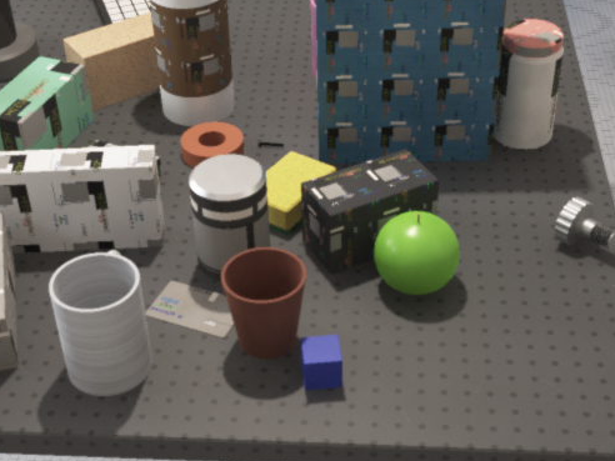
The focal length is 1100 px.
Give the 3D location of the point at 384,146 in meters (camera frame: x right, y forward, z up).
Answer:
(0.086, 1.231, 0.094)

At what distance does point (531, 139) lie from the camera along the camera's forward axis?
4.077 feet

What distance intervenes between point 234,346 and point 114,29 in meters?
0.518

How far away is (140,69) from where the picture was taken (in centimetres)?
135.3

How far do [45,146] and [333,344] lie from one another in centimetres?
46.3

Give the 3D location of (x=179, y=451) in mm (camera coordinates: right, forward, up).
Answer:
(-110, 942, -190)

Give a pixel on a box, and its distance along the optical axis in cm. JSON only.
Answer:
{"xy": [116, 60], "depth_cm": 132.7}

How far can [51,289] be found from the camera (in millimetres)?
933

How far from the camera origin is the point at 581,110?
4.338ft

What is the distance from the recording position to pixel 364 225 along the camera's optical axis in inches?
42.39

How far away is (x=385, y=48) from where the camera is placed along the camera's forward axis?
1.154 metres

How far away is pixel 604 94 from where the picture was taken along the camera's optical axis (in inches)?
99.81

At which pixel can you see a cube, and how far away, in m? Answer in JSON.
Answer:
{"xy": [321, 362], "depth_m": 0.953}

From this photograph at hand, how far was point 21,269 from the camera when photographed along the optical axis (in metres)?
1.112

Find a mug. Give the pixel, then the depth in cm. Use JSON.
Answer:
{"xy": [106, 334], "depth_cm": 92.8}

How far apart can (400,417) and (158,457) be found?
213 millimetres

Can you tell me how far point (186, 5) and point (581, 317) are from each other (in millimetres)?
545
